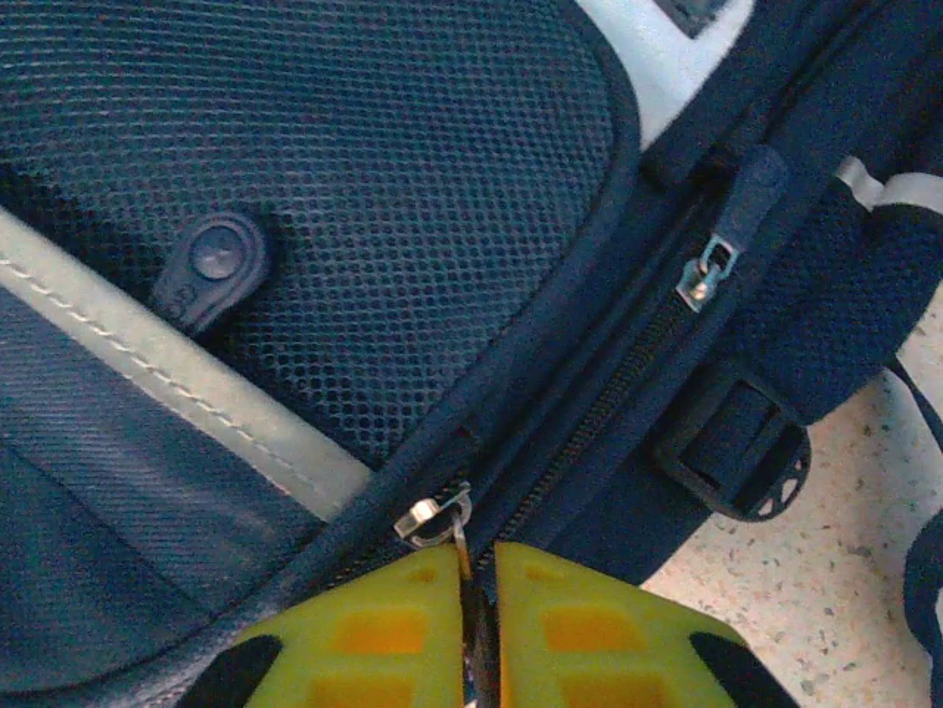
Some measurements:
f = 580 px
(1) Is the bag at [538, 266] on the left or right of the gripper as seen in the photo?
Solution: right
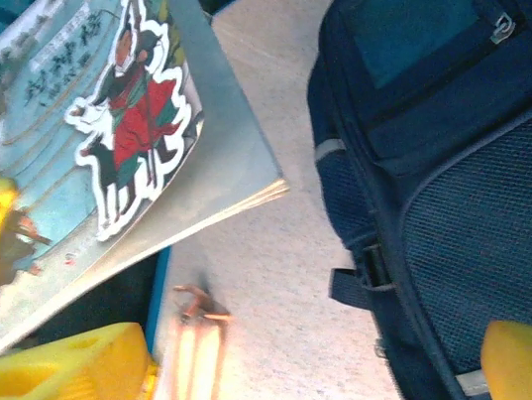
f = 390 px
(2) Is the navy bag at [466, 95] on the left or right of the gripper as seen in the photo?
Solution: right
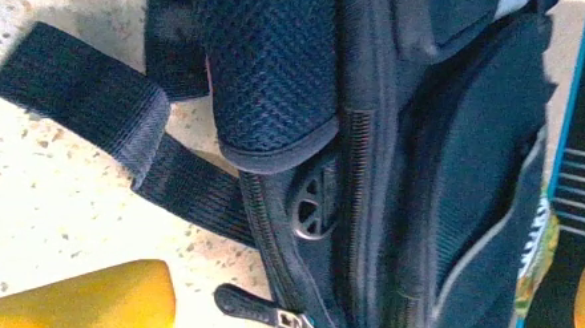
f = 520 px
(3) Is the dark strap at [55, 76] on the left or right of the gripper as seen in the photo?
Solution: left
